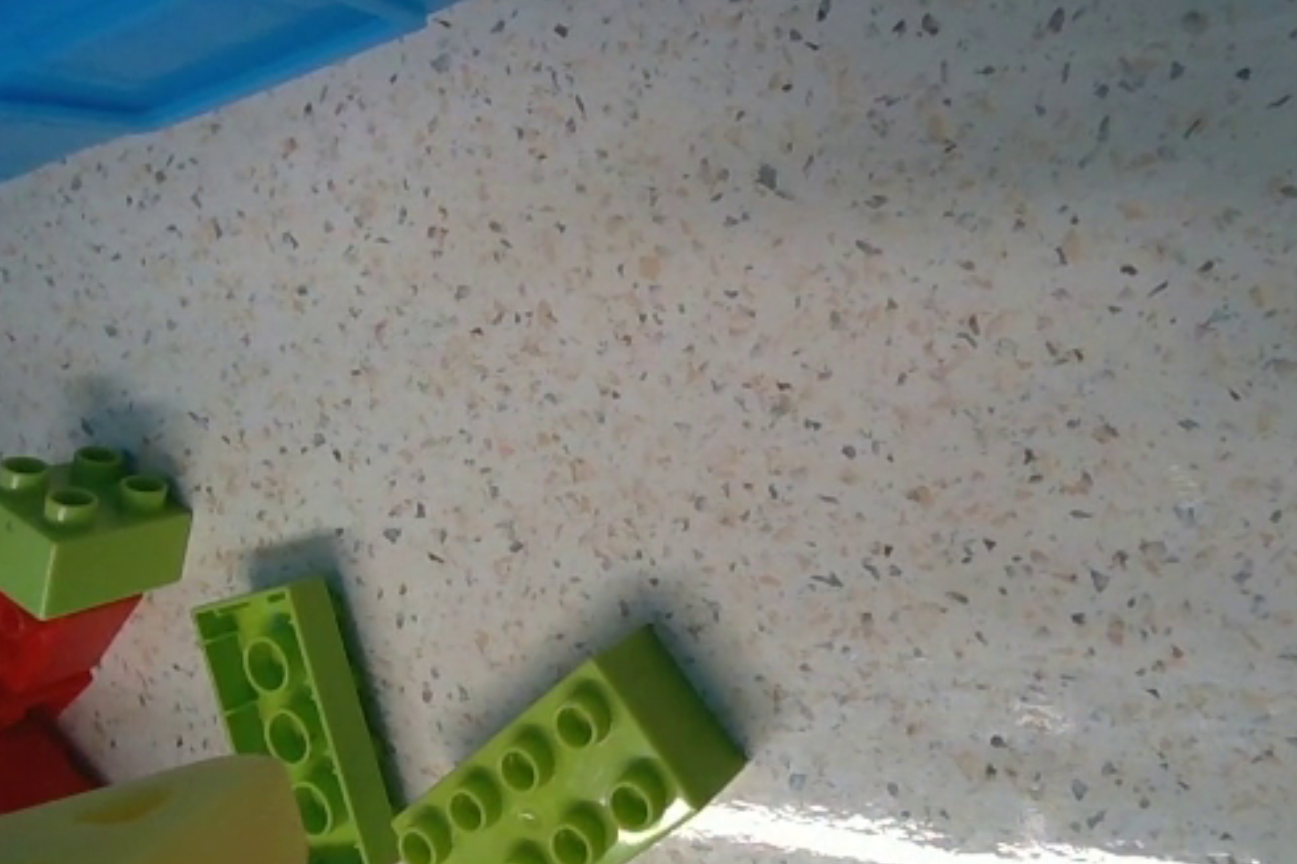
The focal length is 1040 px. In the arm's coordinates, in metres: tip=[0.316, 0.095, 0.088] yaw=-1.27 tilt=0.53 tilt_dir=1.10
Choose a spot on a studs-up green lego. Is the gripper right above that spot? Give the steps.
Studs-up green lego: at (619, 754)
Where the gripper would land: (993, 591)
Offset right in the image ~ -0.059 m
Offset up in the image ~ -0.030 m
Image right, in the arm's axes = (cos(yaw), sin(yaw)) = (cos(-1.27), sin(-1.27)) = (0.296, -0.955)
Image up, in the arm's axes = (-sin(yaw), cos(yaw)) = (0.955, 0.296)
Move = offset right * image right + offset up * image up = -0.059 * (0.296, -0.955) + (-0.030) * (0.955, 0.296) = (-0.046, 0.047) m
Target = tip + move = (0.316, 0.095) + (-0.046, 0.047) = (0.270, 0.142) m
Distance to move = sqrt((-0.046)**2 + 0.047**2) = 0.066 m
Lined up (within 0.02 m)? 0.066 >= 0.02, so no
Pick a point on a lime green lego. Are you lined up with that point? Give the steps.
Lime green lego: at (278, 664)
Where the gripper would land: (993, 591)
Offset right in the image ~ -0.155 m
Offset up in the image ~ -0.029 m
Image right, in the arm's axes = (cos(yaw), sin(yaw)) = (cos(-1.27), sin(-1.27)) = (0.296, -0.955)
Image up, in the arm's axes = (-sin(yaw), cos(yaw)) = (0.955, 0.296)
Move = offset right * image right + offset up * image up = -0.155 * (0.296, -0.955) + (-0.029) * (0.955, 0.296) = (-0.074, 0.139) m
Target = tip + move = (0.316, 0.095) + (-0.074, 0.139) = (0.242, 0.234) m
Distance to move = sqrt((-0.074)**2 + 0.139**2) = 0.157 m
Lined up (within 0.02 m)? 0.157 >= 0.02, so no
